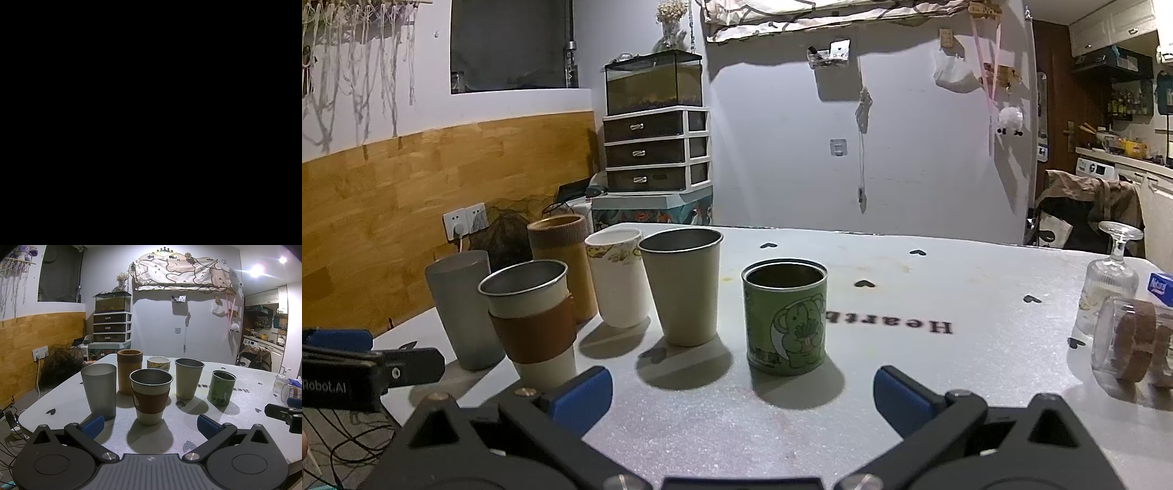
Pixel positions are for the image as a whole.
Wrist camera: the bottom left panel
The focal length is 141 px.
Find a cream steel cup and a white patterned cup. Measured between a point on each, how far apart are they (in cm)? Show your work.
Cream steel cup: at (188, 377), depth ≈ 35.8 cm
White patterned cup: at (158, 363), depth ≈ 36.2 cm
Gap across the image ≈ 8.7 cm
Depth gap = 36.2 − 35.8 = 0.4 cm
Total distance = √(gap across the image² + depth gap²) = √(8.7² + 0.4²) = 8.7 cm
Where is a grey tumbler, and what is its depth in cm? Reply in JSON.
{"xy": [99, 390], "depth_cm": 25.9}
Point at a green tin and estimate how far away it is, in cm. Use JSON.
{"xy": [222, 388], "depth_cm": 34.3}
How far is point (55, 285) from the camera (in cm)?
83.4
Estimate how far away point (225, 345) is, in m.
1.245
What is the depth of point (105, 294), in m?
1.064
